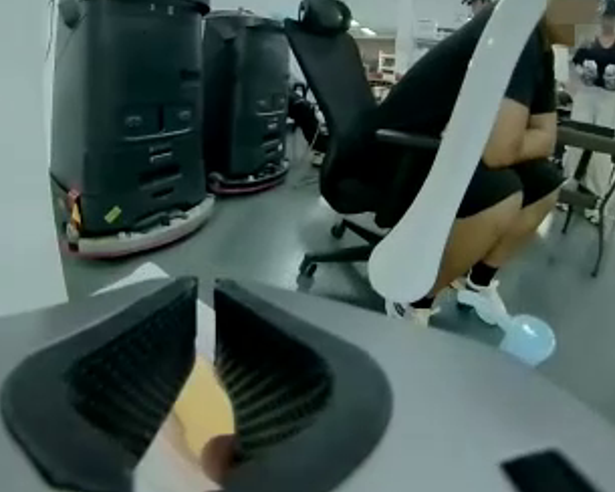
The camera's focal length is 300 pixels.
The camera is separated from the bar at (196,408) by 240 mm.
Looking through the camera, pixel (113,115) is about 775 mm away.
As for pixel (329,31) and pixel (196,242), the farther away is pixel (196,242).
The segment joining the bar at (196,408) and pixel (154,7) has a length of 1083 mm.
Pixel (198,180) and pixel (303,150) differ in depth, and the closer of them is pixel (198,180).
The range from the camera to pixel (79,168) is 821 mm.
